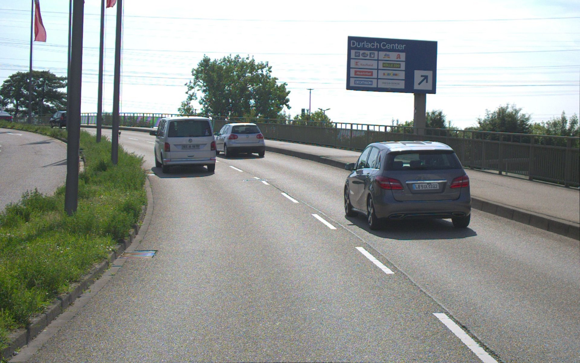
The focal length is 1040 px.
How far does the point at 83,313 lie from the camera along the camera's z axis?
9865mm

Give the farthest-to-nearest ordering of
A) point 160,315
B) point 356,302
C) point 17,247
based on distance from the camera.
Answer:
point 17,247 → point 356,302 → point 160,315

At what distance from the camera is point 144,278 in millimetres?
12433

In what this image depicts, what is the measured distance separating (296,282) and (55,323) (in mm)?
3626

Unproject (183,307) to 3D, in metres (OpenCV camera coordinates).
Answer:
(-1.02, 1.26, 10.15)

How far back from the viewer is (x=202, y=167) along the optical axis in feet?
116

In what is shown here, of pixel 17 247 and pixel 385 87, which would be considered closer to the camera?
pixel 17 247

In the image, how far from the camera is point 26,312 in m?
8.69

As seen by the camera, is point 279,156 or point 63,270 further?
point 279,156

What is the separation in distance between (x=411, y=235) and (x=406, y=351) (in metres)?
9.52

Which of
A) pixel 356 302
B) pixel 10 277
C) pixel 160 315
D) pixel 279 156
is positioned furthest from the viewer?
pixel 279 156

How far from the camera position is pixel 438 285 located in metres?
11.8

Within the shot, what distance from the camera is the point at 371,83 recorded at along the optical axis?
128ft

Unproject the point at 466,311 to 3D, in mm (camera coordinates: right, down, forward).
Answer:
(1737, 1291, 10067)

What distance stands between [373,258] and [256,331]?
19.3 feet

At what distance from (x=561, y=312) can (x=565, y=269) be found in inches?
134

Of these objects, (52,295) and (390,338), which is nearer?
(390,338)

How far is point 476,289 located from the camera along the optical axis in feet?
37.5

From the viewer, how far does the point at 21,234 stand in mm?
14320

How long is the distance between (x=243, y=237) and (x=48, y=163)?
22.4 metres

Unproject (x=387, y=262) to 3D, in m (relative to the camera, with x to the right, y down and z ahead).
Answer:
(1.35, 1.14, 14.09)

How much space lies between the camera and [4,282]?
8808mm

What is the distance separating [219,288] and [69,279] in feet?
6.17
